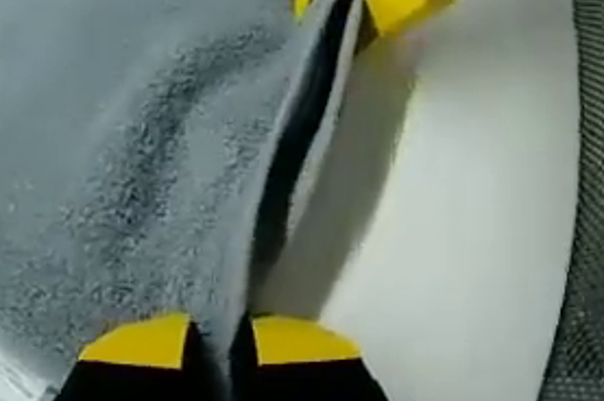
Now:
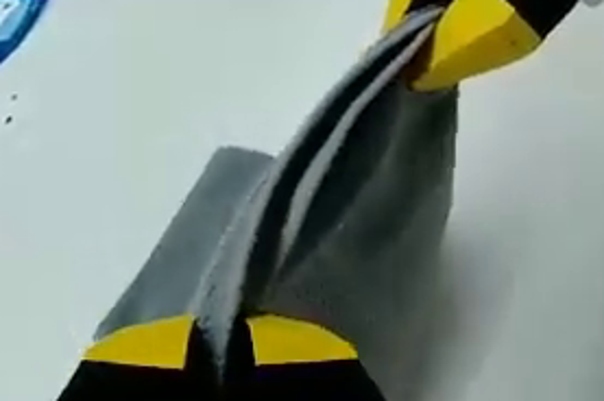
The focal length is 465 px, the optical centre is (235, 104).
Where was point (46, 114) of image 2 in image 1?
out of view
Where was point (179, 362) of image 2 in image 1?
on the gripper
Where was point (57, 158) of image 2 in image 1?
out of view
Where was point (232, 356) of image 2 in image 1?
on the gripper
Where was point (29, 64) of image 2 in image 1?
out of view
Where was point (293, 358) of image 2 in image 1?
on the gripper
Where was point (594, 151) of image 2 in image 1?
out of view
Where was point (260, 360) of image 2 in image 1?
on the gripper
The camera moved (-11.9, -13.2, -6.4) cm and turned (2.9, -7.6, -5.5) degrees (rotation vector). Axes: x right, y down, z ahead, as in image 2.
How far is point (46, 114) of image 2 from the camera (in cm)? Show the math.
Match in image 1: out of view, so can't triangulate
Depth by eye ≈ 45.1 cm
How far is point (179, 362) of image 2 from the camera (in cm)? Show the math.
Match in image 1: it moves with the camera, so can't triangulate
Depth by eye ≈ 8.1 cm
